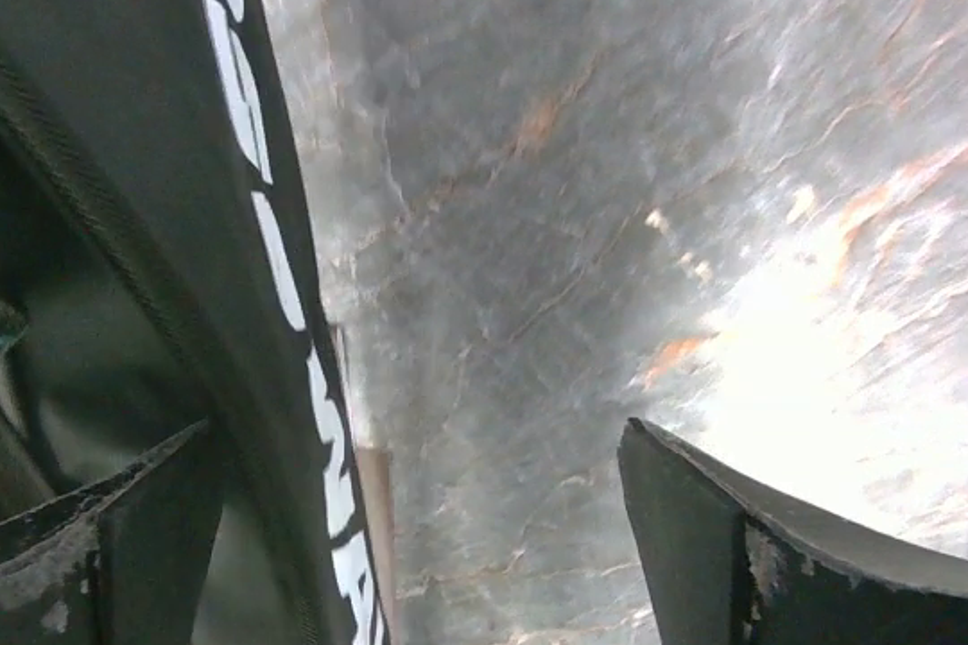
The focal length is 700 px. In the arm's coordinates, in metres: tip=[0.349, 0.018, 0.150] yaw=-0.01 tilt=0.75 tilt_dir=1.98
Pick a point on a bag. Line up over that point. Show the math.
Bag: pixel (33, 289)
Spot straight below the gripper: (549, 329)
Gap right in the picture ≈ -0.088 m
Gap up in the picture ≈ 0.030 m
Picture right, in the arm's axes = (cos(yaw), sin(yaw)) = (cos(-0.01), sin(-0.01)) = (1.000, -0.010)
Picture up, in the arm's axes = (-sin(yaw), cos(yaw)) = (0.010, 1.000)
Move = gap right * picture right + gap up * picture up = -0.088 * (1.000, -0.010) + 0.030 * (0.010, 1.000) = (-0.088, 0.031) m
New position = tip + move = (0.349, 0.018) + (-0.088, 0.031) = (0.261, 0.049) m
Length of the move = sqrt((-0.088)^2 + 0.031^2) = 0.093 m
Lined up already (within 0.02 m)? 0.093 >= 0.02, so no
